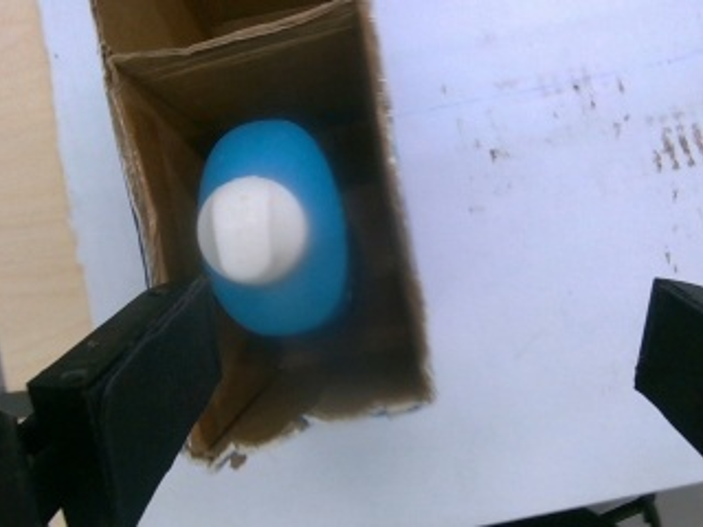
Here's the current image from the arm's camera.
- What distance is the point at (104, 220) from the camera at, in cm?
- 35.4 centimeters from the camera.
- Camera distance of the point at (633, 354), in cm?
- 32.7 centimeters.
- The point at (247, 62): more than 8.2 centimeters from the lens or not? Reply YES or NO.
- YES
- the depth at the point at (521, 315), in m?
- It's roughly 0.332 meters from the lens.
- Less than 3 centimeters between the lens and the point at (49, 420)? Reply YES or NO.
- NO
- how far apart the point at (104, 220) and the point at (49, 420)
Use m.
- Somewhere around 0.327 meters.
